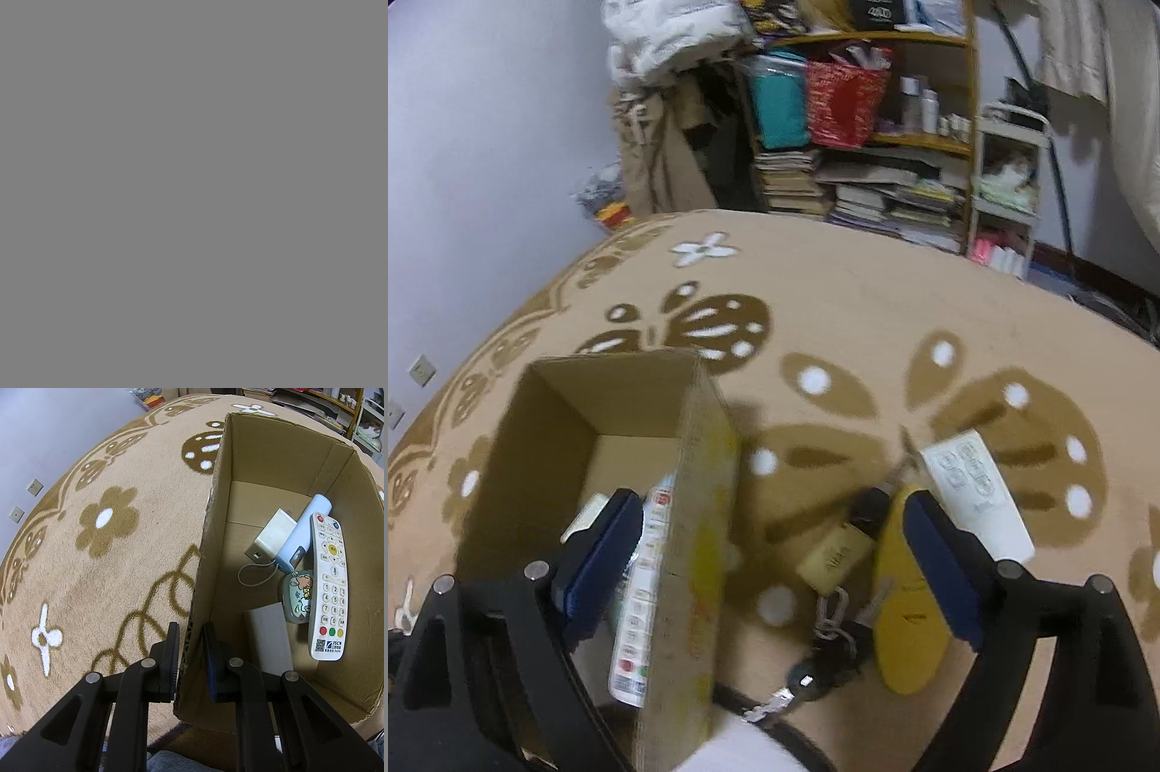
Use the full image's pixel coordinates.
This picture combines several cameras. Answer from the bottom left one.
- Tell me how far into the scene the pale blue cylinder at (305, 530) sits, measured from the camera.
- Approximately 0.159 m.
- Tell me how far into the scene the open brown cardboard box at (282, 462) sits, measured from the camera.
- Approximately 0.159 m.
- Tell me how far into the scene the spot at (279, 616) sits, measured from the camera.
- Approximately 0.126 m.
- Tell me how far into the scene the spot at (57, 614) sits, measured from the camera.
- Approximately 0.210 m.
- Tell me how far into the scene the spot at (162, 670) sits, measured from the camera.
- Approximately 0.074 m.
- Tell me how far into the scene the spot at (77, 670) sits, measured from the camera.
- Approximately 0.186 m.
